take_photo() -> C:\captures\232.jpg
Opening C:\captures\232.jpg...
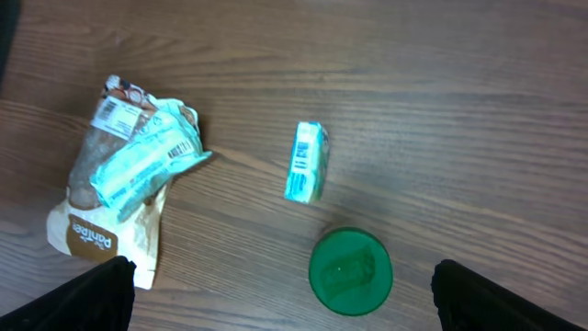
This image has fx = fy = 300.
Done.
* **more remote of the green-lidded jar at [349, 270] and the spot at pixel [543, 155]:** spot at pixel [543, 155]
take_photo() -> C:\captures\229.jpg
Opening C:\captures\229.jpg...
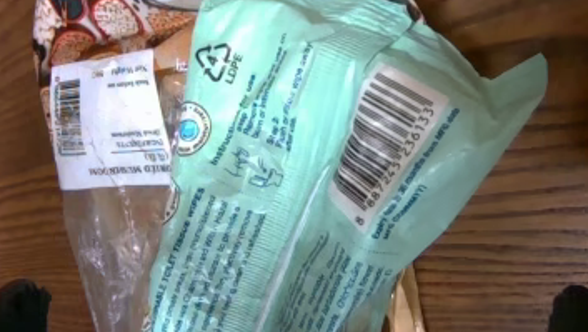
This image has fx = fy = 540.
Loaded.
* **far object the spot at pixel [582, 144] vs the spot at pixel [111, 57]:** spot at pixel [111, 57]
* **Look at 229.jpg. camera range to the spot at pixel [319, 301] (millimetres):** 112
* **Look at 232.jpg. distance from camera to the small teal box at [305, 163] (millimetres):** 275
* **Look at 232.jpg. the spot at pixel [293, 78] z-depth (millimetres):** 339
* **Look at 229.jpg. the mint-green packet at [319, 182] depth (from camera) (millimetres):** 116
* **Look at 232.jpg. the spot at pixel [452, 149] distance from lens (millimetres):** 300
